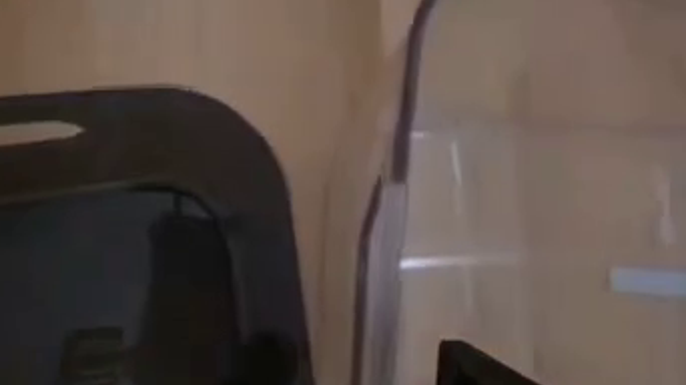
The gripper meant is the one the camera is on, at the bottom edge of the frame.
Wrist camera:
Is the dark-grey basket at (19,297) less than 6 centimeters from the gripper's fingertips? nope
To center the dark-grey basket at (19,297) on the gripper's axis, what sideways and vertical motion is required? left by 10.5 centimeters, down by 2.4 centimeters
